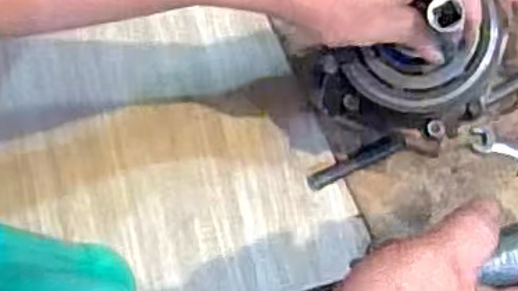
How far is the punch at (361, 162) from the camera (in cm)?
70.9
